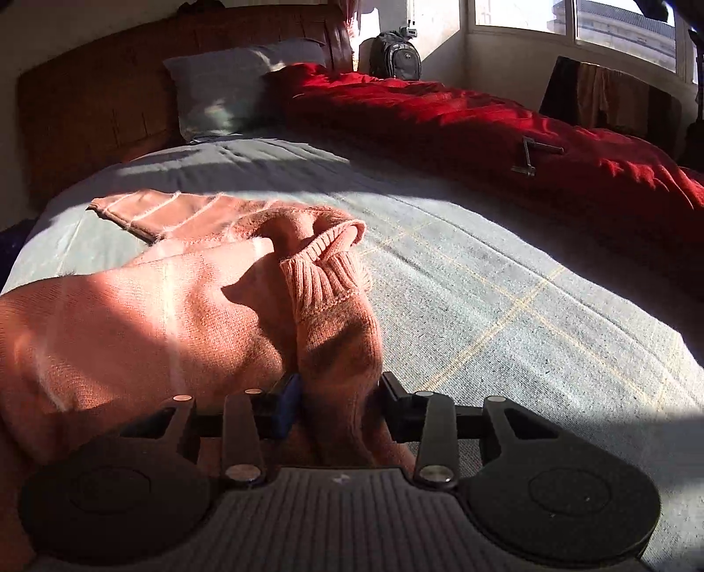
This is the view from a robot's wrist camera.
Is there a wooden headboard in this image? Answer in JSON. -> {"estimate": true}
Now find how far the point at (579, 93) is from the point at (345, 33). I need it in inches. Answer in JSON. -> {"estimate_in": 44.3}
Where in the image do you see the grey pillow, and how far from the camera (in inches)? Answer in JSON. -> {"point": [229, 84], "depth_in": 37.6}
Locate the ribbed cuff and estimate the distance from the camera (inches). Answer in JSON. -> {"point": [330, 273], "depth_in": 7.5}
